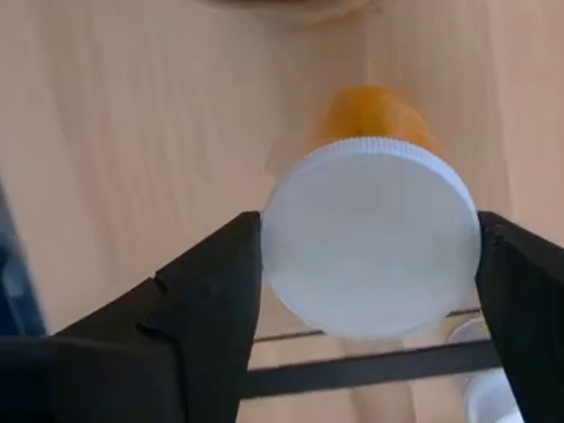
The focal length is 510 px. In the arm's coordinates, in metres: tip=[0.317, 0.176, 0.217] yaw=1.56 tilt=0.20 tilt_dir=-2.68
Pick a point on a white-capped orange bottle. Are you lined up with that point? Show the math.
White-capped orange bottle: at (368, 235)
Going straight down, the gripper lands at: (374, 230)
Gap right in the image ≈ -0.002 m
Gap up in the image ≈ 0.002 m
Image right, in the arm's axes = (cos(yaw), sin(yaw)) = (cos(1.56), sin(1.56)) = (0.011, 1.000)
Image up, in the arm's axes = (-sin(yaw), cos(yaw)) = (-1.000, 0.011)
Move = gap right × image right + gap up × image up = -0.002 × (0.011, 1.000) + 0.002 × (-1.000, 0.011) = (-0.002, -0.002) m
Goal = tip + move = (0.317, 0.176) + (-0.002, -0.002) = (0.315, 0.174) m
Length of the move = √((-0.002)² + (-0.002)²) = 0.003 m
Lined up (within 0.02 m)? 0.003 < 0.02, so yes
